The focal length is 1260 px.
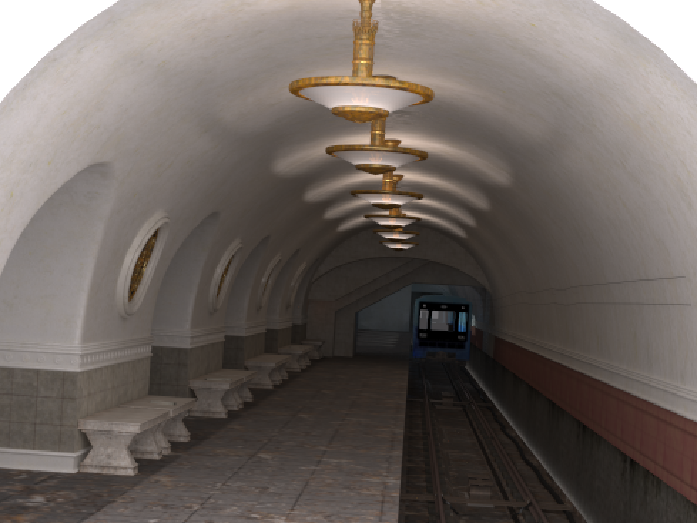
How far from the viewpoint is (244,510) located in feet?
34.5

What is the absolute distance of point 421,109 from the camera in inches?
561

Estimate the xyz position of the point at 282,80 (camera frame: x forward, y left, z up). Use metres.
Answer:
(11.93, 0.62, 1.70)

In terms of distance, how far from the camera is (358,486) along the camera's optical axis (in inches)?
483

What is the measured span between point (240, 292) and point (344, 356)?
48.7ft

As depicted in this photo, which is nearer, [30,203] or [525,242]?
[30,203]

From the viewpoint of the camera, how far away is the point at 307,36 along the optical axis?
34.0 ft

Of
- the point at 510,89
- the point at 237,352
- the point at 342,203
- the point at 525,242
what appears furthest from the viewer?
the point at 342,203

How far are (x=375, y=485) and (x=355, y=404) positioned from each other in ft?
30.7

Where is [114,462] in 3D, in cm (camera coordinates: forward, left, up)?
(1211, 226, -194)

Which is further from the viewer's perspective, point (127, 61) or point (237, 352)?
point (237, 352)

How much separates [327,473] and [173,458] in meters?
1.73

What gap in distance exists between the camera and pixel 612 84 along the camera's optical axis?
9015 millimetres

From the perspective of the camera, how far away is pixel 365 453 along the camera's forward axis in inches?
586

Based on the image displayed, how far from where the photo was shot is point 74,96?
8732mm

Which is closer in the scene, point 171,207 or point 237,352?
point 171,207

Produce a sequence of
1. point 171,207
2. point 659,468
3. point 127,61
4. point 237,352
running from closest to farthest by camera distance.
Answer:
point 127,61, point 659,468, point 171,207, point 237,352

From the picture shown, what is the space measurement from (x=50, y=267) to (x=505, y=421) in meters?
21.0

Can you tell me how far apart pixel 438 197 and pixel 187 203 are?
11.2 metres

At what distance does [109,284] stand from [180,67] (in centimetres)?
359

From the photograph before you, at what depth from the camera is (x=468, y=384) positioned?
45.3 m

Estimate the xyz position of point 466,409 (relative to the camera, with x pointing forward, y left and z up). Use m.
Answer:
(34.40, -3.22, -4.04)

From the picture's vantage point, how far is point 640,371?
1332cm
